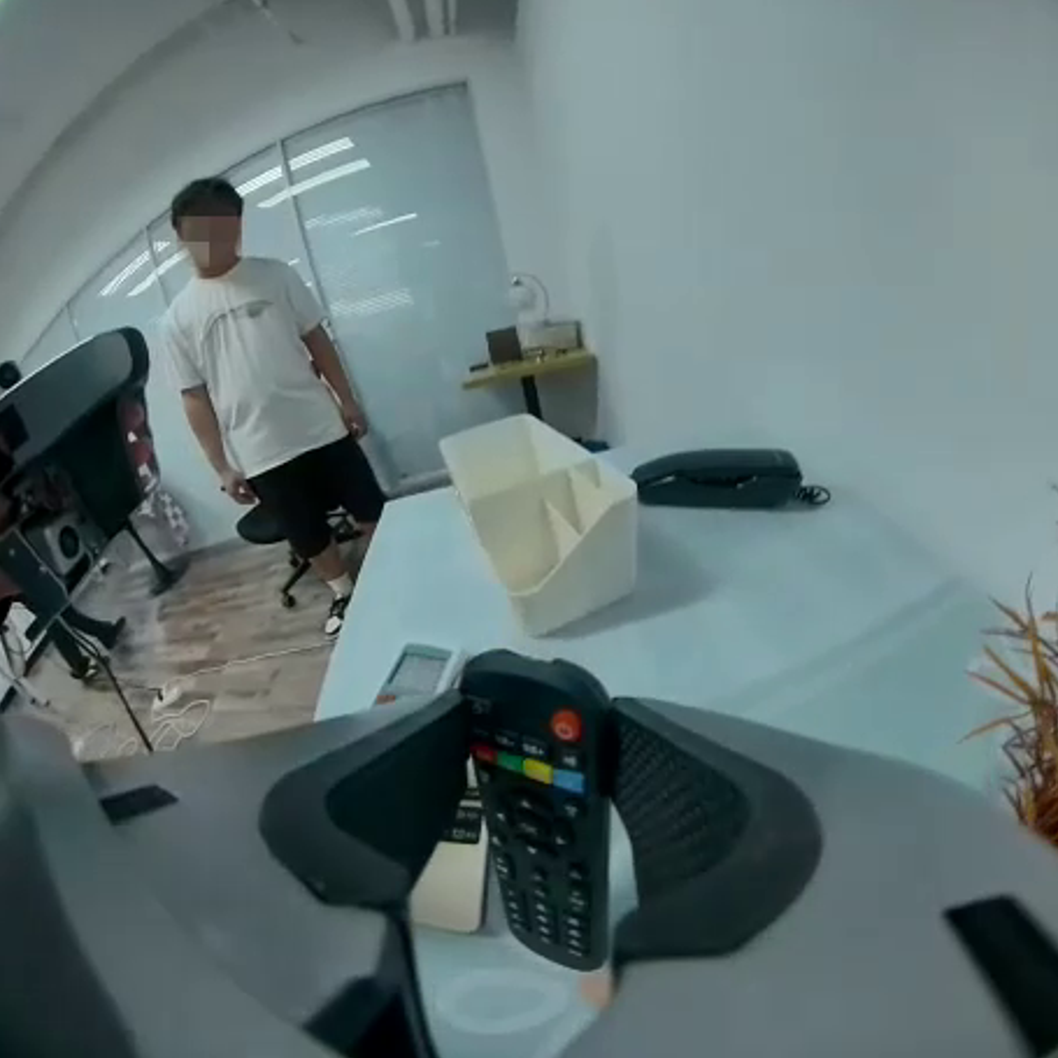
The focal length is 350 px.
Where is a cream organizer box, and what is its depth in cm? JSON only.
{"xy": [540, 517], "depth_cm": 30.9}
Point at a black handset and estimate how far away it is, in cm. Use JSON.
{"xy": [724, 477], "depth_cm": 36.2}
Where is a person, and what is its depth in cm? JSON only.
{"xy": [266, 382], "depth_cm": 85.1}
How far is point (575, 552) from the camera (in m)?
0.249
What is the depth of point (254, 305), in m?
0.776
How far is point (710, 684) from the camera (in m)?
0.221
